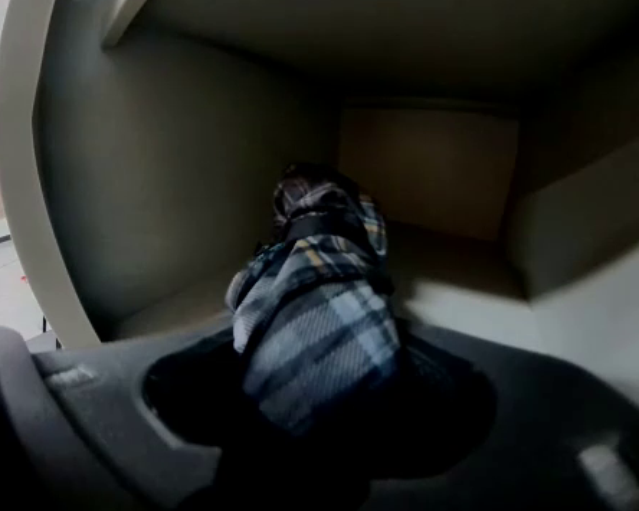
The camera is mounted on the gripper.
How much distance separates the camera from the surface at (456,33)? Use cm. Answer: 7.6 centimeters
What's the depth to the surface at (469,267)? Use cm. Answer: 24.0 centimeters
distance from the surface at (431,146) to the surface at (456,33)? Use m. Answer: 0.244 meters
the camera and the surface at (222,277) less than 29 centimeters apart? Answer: yes
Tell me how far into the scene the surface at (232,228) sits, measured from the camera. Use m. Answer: 0.213 meters
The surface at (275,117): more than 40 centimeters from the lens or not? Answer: no
